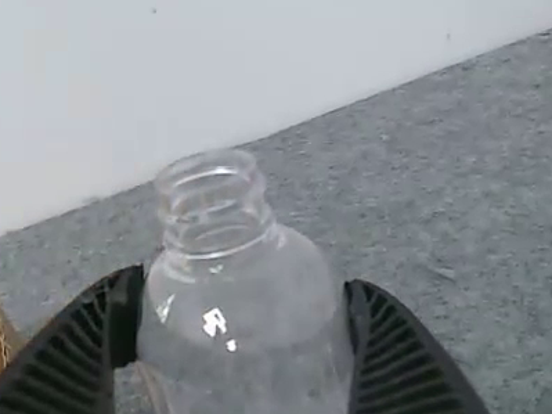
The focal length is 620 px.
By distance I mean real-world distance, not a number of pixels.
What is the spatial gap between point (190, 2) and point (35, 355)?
0.379 m

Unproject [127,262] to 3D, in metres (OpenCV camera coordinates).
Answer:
(-0.098, 0.037, 0.414)

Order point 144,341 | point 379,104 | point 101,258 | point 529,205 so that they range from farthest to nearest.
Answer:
point 379,104, point 101,258, point 529,205, point 144,341

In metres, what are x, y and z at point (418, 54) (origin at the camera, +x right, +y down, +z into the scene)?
(0.120, -0.128, 0.522)

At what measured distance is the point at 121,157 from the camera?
0.482 metres

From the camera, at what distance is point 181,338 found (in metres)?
0.114

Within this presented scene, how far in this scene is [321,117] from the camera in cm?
50.6

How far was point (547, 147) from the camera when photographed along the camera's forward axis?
1.327 ft

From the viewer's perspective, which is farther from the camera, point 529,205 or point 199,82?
point 199,82

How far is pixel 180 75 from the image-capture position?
46.3 cm

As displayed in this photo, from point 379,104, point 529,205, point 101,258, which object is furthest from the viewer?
point 379,104

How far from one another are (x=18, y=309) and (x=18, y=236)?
0.296ft

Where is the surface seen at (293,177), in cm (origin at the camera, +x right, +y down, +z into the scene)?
(1.3, -2.1, 44.3)

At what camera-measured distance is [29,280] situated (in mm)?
430

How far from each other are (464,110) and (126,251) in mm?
264

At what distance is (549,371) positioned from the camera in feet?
0.933

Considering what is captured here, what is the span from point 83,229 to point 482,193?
28.0 centimetres

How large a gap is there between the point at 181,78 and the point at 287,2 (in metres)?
0.098

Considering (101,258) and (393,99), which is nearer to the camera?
(101,258)

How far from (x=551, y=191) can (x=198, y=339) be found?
0.314 m

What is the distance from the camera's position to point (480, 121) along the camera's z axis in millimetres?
445

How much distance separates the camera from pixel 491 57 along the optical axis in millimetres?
512

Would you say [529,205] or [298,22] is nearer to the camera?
[529,205]
